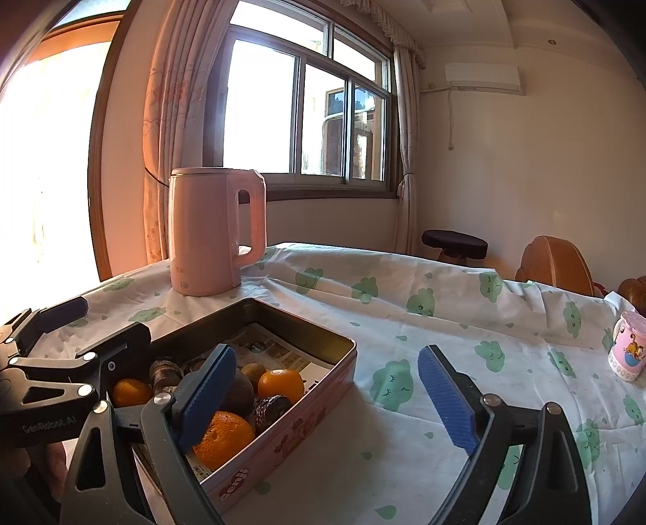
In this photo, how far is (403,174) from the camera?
2099 millimetres

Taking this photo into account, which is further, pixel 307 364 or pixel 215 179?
pixel 215 179

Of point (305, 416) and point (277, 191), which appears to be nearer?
point (305, 416)

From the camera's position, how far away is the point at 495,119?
1.577 m

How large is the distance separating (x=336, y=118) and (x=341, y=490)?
78.40 inches

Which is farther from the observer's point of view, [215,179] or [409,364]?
[215,179]

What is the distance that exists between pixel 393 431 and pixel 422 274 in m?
0.265

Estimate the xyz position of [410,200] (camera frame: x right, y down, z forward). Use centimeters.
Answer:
(79.0, -72.7, 215.6)

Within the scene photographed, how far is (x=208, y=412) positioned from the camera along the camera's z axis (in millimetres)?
75

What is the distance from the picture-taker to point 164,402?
0.063 meters

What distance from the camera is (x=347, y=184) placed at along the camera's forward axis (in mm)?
1799

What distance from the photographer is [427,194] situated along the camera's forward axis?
7.489 ft

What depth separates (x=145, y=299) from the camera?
1.150ft

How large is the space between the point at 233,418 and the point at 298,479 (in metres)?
0.063

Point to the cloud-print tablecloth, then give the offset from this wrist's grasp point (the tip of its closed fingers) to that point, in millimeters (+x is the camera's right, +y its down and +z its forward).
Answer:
(444, 323), offset (166, 27, 187)

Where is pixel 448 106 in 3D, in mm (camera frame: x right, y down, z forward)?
(1245, -1745, 1843)

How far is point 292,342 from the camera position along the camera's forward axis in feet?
0.892

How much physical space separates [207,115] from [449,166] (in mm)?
2167
